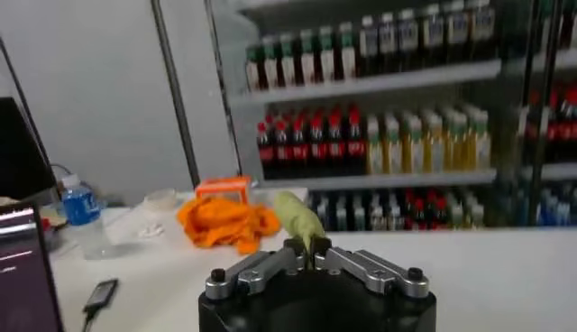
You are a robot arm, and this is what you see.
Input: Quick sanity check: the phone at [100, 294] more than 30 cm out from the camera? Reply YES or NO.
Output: YES
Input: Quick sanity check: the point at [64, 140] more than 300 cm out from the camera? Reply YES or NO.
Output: NO
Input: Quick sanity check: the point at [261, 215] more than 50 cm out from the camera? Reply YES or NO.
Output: YES
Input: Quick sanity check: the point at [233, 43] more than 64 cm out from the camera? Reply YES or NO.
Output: YES
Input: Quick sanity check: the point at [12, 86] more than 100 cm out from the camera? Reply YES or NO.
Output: YES
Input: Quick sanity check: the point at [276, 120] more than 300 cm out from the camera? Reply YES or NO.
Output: NO
